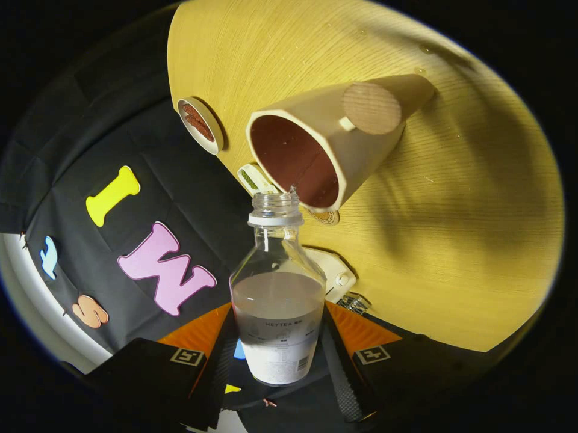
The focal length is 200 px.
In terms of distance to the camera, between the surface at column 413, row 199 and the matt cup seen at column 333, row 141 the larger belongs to the surface at column 413, row 199.
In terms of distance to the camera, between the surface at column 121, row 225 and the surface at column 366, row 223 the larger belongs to the surface at column 121, row 225.
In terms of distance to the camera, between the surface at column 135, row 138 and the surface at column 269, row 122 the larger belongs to the surface at column 135, row 138.
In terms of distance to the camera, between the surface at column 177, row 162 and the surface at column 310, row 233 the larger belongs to the surface at column 177, row 162.
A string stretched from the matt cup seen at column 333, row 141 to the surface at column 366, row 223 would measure 26.2cm.
